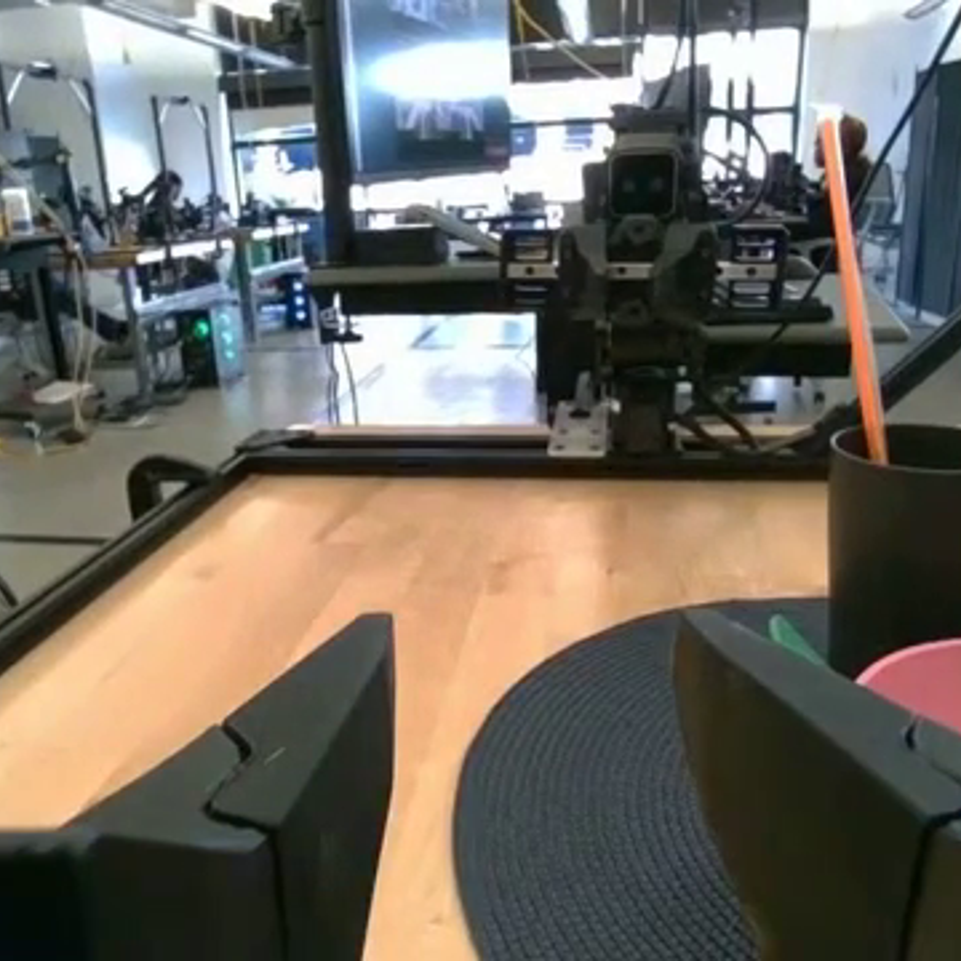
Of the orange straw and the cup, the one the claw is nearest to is the cup.
